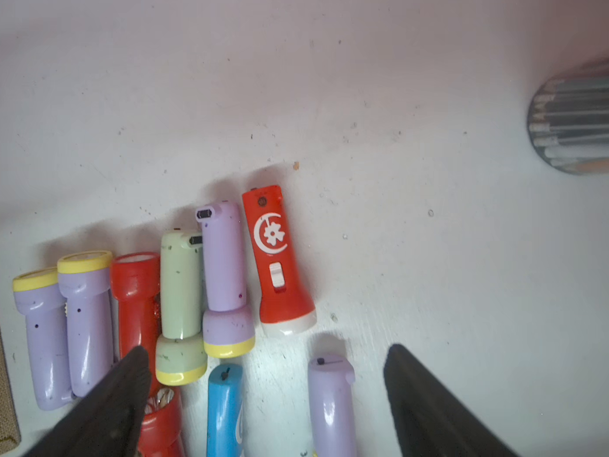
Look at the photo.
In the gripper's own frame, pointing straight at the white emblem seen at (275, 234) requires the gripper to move down.
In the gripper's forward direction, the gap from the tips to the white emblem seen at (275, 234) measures 15 centimeters.
